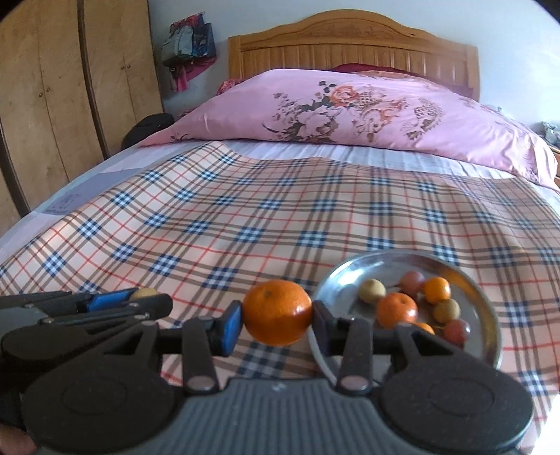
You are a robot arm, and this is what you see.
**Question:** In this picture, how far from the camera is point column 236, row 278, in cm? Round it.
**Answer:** 34

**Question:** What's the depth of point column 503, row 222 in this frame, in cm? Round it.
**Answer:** 34

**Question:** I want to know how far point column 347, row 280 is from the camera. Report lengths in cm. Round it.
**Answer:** 29

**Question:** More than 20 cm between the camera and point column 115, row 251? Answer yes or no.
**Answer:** Yes

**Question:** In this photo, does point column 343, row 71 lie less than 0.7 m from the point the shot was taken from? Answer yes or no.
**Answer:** No

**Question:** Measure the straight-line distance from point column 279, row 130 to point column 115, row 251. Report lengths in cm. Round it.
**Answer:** 62

